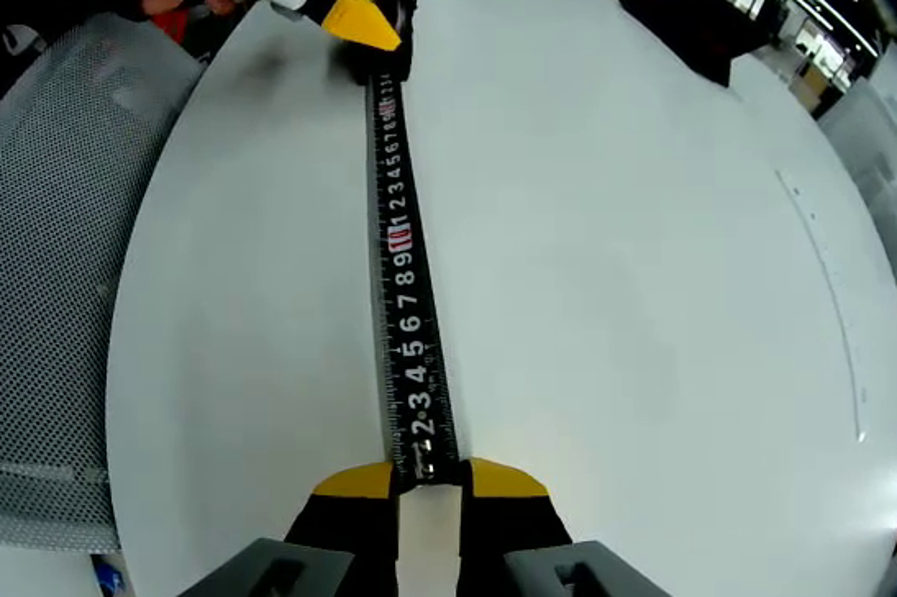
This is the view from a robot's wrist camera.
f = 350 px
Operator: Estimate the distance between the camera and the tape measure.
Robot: 11.2 cm
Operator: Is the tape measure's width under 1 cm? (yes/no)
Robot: No
